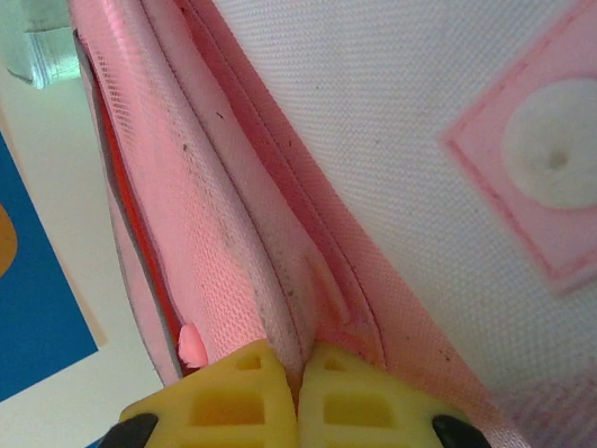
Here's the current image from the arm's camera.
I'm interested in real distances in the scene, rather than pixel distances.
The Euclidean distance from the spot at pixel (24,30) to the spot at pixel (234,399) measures 17.0 inches.
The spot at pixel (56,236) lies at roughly 23.4 inches from the camera.
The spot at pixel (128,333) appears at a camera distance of 26.2 inches.
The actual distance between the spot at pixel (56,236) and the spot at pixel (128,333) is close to 7.1 inches.
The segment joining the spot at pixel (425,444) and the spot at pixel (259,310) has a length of 1.4 inches.
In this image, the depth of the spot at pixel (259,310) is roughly 3.2 inches.
